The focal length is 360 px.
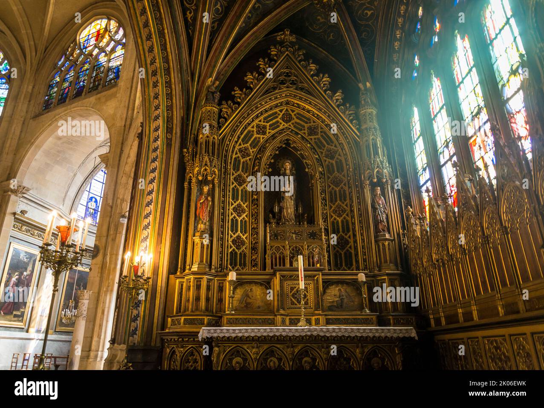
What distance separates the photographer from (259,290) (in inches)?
376

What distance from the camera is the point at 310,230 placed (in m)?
10.0

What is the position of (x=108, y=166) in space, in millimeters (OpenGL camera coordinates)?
(-6051, 1387, -13472)

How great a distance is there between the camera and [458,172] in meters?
6.63

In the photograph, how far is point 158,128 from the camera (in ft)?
34.5

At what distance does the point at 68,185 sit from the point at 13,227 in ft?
11.4

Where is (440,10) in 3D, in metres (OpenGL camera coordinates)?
(3.71, 4.25, -8.05)

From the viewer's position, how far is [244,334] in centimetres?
744

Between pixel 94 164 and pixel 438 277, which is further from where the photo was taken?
pixel 94 164

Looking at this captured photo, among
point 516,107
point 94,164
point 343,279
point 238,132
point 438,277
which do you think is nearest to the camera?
point 516,107

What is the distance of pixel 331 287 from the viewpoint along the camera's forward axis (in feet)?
31.3

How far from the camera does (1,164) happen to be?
52.5ft

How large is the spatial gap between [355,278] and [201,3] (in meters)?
9.07

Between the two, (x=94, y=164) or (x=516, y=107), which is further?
(x=94, y=164)

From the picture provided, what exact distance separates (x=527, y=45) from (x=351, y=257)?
254 inches

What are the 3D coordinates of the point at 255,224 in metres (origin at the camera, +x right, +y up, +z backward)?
(-0.49, -0.59, -10.66)

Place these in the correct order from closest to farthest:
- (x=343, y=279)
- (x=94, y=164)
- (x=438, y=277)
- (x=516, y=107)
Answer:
(x=516, y=107)
(x=438, y=277)
(x=343, y=279)
(x=94, y=164)

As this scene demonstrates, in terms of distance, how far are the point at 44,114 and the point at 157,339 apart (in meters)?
13.3

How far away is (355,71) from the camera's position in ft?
38.7

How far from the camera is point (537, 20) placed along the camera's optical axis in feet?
16.2

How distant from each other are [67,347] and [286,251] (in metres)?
14.1

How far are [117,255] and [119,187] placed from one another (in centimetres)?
245

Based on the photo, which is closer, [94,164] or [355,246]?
[355,246]
